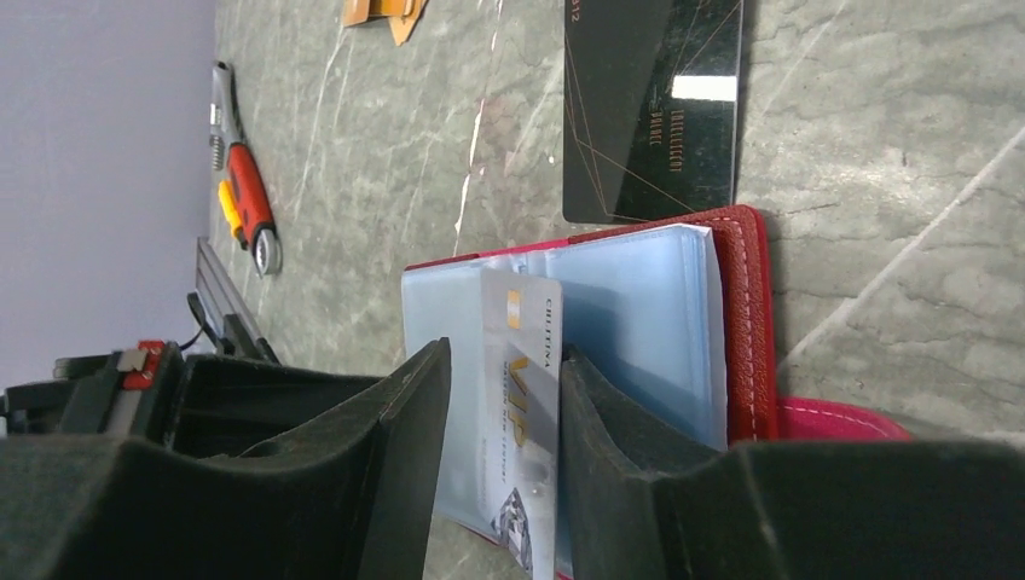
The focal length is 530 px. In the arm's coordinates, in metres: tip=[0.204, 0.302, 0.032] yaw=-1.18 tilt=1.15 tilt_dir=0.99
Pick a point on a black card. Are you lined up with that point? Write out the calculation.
Black card: pixel (653, 48)
Spot straight below the gripper: (505, 353)
Offset right in the image ≈ 0.039 m
Offset up in the image ≈ 0.078 m
Image right, in the arm's axes = (cos(yaw), sin(yaw)) = (cos(-1.18), sin(-1.18)) = (0.381, -0.925)
Image up, in the arm's axes = (-sin(yaw), cos(yaw)) = (0.925, 0.381)
Move = offset right · image right + offset up · image up = 0.039 · (0.381, -0.925) + 0.078 · (0.925, 0.381) = (0.087, -0.006) m
Target = tip + move = (0.204, 0.302) + (0.087, -0.006) = (0.291, 0.296) m
Length of the move = √(0.087² + (-0.006)²) = 0.087 m
Lined up (within 0.02 m)? 0.087 ≥ 0.02, so no
